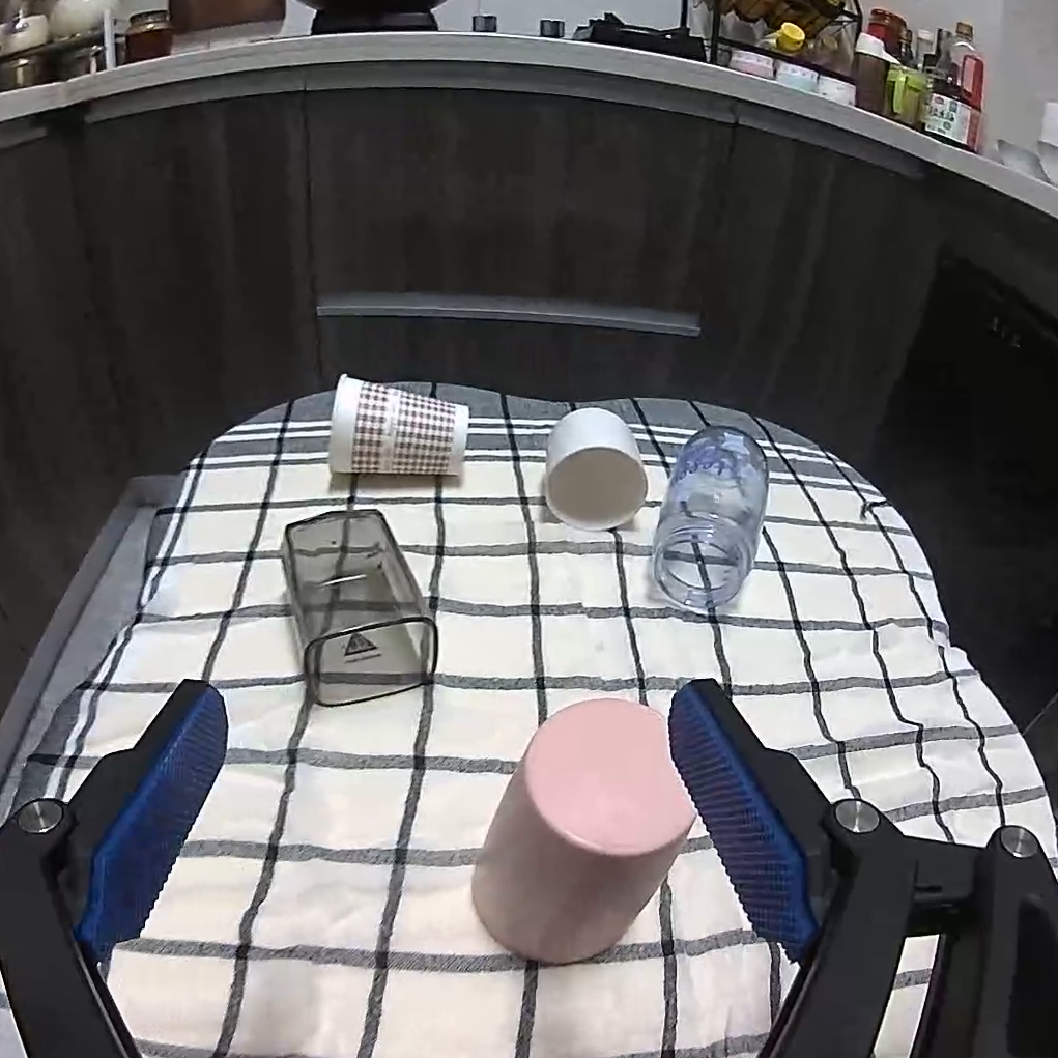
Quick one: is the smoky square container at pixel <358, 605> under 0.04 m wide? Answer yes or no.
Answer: no
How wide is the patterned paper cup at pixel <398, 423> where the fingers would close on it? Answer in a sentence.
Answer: Width-wise, the patterned paper cup at pixel <398, 423> comes in at 6.1 cm.
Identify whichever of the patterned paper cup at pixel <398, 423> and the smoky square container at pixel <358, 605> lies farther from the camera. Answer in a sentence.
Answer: Comparing the smoky square container at pixel <358, 605> and the patterned paper cup at pixel <398, 423>, the more distant object is the patterned paper cup.
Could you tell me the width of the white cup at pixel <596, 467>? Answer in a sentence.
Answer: The span of the white cup at pixel <596, 467> from edge to edge is 6.5 cm.
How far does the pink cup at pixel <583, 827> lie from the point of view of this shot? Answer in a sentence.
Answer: Measured from the camera, the pink cup at pixel <583, 827> is 16.2 cm away.
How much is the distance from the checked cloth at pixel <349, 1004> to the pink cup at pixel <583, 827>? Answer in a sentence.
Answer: The distance separating the checked cloth at pixel <349, 1004> and the pink cup at pixel <583, 827> is roughly 13.5 cm.
